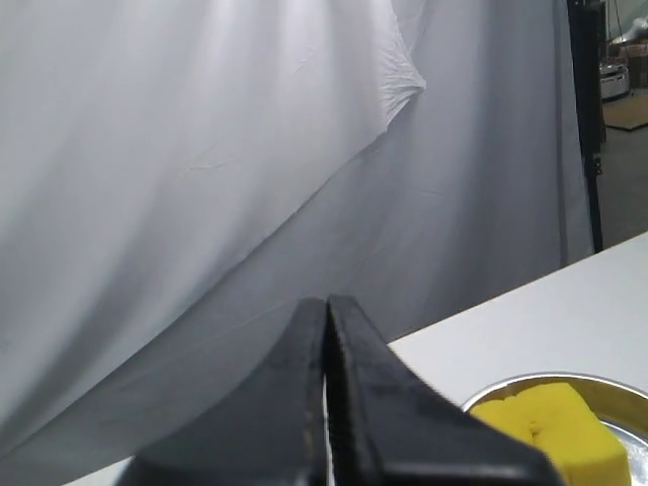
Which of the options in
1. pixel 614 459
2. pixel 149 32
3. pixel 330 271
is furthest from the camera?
pixel 330 271

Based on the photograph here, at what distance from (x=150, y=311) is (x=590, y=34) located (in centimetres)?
124.3

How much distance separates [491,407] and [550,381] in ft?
0.304

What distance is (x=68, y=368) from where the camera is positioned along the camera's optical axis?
112.2cm

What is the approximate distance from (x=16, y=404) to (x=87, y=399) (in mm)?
142

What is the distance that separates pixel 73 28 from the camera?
860mm

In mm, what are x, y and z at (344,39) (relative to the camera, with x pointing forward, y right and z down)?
(1012, 46, -365)

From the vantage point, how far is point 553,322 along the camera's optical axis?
0.706 m

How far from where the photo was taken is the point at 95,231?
1.005 m

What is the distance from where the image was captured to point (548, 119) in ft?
4.197

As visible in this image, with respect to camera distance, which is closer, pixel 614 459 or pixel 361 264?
pixel 614 459

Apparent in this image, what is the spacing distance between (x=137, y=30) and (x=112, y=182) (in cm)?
28.7

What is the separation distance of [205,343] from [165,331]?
101 millimetres

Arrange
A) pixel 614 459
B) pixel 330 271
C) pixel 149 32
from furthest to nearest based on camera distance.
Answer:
pixel 330 271 > pixel 149 32 > pixel 614 459

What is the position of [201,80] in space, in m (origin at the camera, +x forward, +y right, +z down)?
(0.951, -0.228, -0.266)

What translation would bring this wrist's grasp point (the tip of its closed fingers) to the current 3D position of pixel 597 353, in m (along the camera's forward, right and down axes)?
(0.512, 0.344, 0.135)

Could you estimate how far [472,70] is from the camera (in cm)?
114.9

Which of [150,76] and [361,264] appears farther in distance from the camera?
[361,264]

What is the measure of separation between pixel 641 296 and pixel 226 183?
0.757m

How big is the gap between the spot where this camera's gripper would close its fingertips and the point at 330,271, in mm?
1127

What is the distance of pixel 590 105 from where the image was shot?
1.313 meters

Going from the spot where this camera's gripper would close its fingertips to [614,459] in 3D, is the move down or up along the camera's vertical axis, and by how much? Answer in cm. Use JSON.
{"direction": "down", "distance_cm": 16.9}

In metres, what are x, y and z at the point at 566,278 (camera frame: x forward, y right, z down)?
(0.794, 0.386, 0.092)

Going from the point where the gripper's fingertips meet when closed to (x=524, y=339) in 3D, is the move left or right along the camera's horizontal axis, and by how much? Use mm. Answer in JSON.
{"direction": "right", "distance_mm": 275}

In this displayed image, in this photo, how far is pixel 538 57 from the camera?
119.9cm

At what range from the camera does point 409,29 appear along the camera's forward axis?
1.053m
